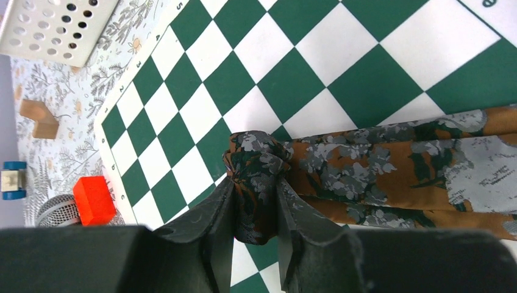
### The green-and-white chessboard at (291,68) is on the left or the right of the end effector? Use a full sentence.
The lateral correction needed for the green-and-white chessboard at (291,68) is to the right.

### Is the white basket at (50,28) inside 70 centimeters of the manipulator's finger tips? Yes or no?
yes

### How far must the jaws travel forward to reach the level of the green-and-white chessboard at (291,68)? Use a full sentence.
Projected onto the approach axis, the distance from the fingertips to the green-and-white chessboard at (291,68) comes to 73 millimeters.

